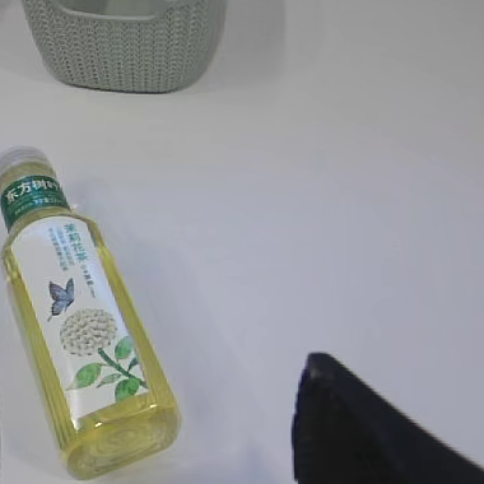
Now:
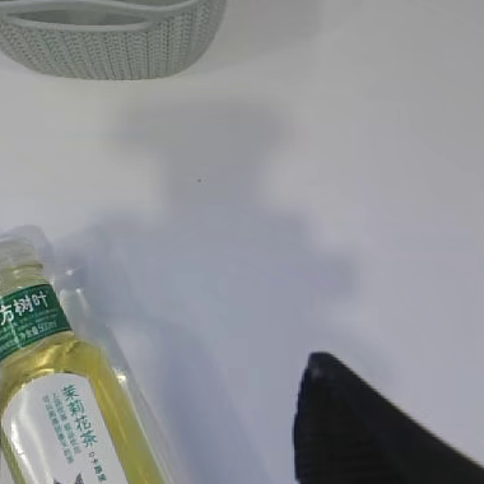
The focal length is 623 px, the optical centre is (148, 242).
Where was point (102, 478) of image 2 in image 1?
[90, 282]
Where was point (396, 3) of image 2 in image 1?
[339, 65]
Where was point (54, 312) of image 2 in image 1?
[61, 196]
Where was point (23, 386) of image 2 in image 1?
[34, 222]
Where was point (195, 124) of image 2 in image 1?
[186, 122]
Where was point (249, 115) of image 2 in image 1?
[227, 119]
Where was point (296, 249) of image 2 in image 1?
[261, 201]
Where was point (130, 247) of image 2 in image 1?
[127, 192]
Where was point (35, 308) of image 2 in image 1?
[48, 188]
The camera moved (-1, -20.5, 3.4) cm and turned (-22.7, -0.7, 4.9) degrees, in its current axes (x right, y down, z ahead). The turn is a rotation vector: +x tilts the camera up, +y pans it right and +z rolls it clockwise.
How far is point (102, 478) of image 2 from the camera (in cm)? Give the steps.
In image 1: (90, 282)
Lens distortion: small
Corrected for the turn = (90, 282) rotated by (22.7, 0.7, -4.9) degrees = (88, 33)
Parallax in y = 33 - 478 = -445 px
Pixels from centre = 33 - 242 = -209 px
Depth = (focal length * move down - pixels from centre * move ahead) / parallax = (623 * (-20.5) - (-209) * 3.4) / (-445) = (-12771.5 - (-710.6)) / (-445) = -12060.9 / (-445) = 27.1 cm
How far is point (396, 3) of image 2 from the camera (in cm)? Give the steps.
In image 1: (339, 65)
Lens distortion: small
Corrected for the turn = (339, 65) rotated by (22.7, 0.7, -4.9) degrees = (362, -278)
Parallax in y = -278 - 3 = -281 px
Pixels from centre = -278 - 242 = -520 px
Depth = (focal length * move down - pixels from centre * move ahead) / parallax = (623 * (-20.5) - (-520) * 3.4) / (-281) = (-12771.5 - (-1768)) / (-281) = -11003.5 / (-281) = 39.2 cm
